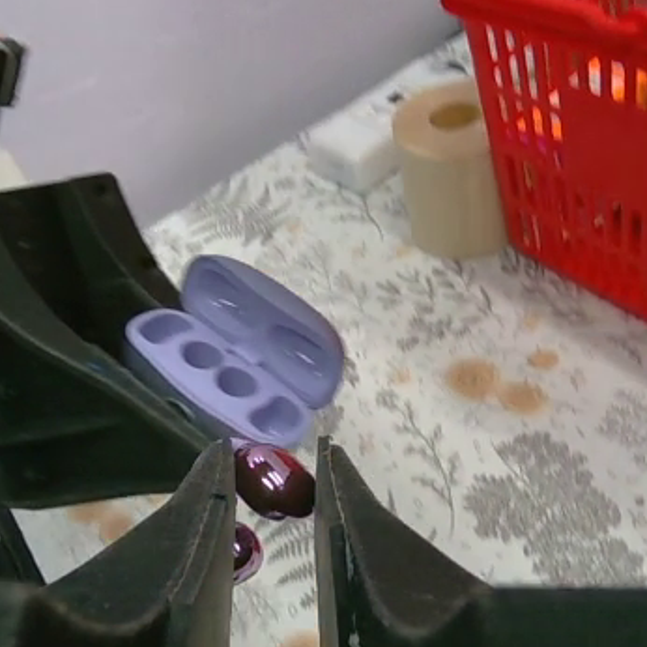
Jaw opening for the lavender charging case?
5.4 cm
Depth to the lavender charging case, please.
22.3 cm
